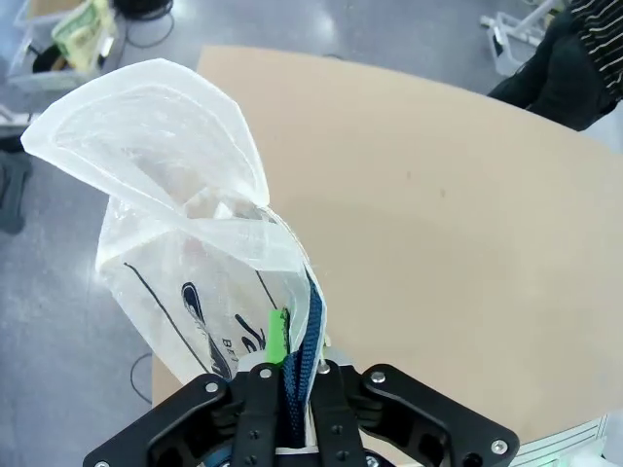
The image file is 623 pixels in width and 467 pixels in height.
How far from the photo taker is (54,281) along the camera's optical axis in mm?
1291

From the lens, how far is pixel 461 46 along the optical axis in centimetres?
163.3

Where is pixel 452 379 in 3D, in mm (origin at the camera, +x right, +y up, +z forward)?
(193, -187, 459)

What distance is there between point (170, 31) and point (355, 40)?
0.932 m

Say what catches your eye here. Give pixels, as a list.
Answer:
- navy-blue strap handle (307, 341)

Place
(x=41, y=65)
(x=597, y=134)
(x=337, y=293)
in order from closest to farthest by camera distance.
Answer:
(x=337, y=293) < (x=41, y=65) < (x=597, y=134)

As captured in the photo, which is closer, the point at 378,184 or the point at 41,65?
the point at 378,184

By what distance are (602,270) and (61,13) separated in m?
2.389

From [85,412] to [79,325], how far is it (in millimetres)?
422

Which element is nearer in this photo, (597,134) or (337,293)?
(337,293)

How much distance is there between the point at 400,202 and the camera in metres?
0.474

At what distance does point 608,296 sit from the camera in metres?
0.524

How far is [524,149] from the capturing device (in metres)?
0.519

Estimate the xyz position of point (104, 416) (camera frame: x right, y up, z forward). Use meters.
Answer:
(-0.980, -0.763, 1.280)

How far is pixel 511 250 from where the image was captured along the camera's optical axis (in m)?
0.493

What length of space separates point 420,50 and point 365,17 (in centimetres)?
33.6

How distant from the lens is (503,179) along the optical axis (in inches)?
19.88

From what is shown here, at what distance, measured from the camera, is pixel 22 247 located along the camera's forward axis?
1.277 meters
